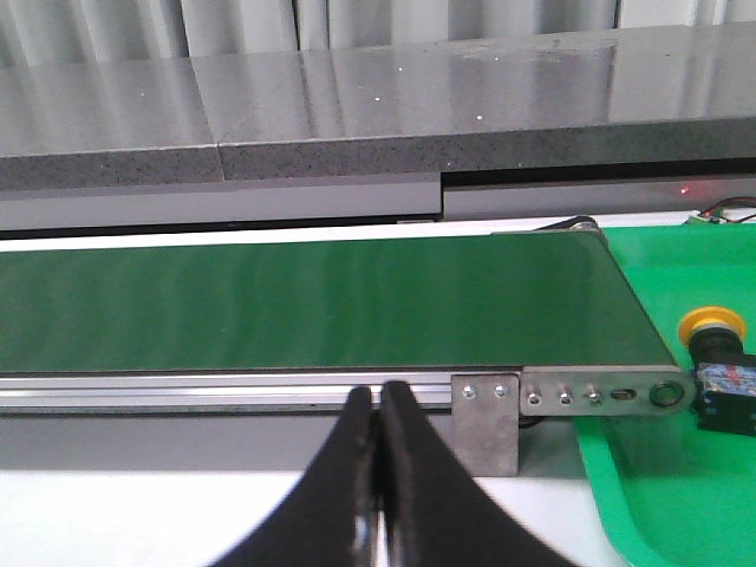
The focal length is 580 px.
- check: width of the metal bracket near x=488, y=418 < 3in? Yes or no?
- yes
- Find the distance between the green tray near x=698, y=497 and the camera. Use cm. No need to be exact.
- 28cm
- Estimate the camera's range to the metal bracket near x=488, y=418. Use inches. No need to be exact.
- 11in
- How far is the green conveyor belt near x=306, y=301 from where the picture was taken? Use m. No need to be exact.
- 0.35m
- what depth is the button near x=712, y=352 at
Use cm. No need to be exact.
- 33cm
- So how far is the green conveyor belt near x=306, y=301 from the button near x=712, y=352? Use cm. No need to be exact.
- 24cm
